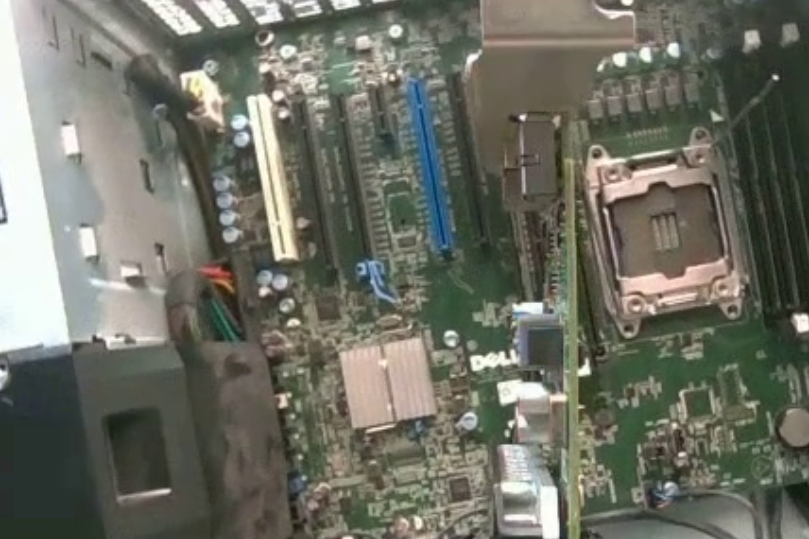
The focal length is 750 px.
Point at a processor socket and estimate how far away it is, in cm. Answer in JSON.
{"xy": [668, 243], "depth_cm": 39.0}
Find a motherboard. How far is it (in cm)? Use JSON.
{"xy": [390, 271], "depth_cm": 39.3}
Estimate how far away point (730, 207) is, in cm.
39.0
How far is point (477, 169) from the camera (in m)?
0.386
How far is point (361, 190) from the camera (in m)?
0.391
